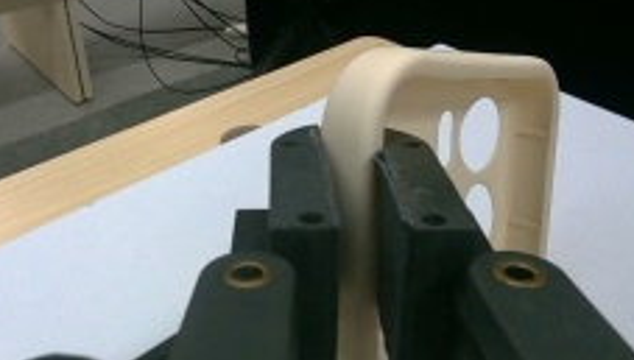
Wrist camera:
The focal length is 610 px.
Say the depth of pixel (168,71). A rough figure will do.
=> 193 cm
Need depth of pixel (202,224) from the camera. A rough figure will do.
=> 40 cm
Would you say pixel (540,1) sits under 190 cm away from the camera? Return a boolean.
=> True
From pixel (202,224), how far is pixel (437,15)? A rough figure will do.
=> 103 cm
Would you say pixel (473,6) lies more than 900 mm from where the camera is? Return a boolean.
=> True
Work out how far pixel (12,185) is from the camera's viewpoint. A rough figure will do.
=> 45 cm
